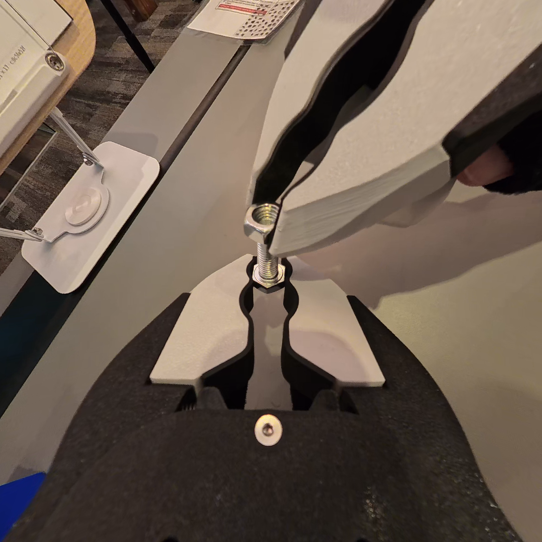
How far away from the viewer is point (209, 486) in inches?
1.63

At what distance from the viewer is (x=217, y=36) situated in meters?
0.389

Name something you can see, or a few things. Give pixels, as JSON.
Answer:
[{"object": "bolt", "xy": [267, 260]}]

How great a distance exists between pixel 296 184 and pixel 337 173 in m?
0.013

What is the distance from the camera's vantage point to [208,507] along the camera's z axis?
3.9cm

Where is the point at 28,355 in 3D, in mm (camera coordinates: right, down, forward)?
(-309, 108, 290)

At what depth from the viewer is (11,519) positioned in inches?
7.41

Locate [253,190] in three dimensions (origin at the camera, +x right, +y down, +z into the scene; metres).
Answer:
(-0.007, -0.031, 0.088)

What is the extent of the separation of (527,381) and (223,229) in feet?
0.942

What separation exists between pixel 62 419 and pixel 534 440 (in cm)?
41.7

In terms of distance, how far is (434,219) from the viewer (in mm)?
206

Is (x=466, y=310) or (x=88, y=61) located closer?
(x=466, y=310)

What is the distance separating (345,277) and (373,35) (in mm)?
171

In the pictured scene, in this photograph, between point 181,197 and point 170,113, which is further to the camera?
point 170,113

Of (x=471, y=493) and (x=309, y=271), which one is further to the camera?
(x=309, y=271)

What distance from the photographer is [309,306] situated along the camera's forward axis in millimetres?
90

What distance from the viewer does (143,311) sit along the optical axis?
0.263 m

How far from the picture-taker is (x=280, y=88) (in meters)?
0.080
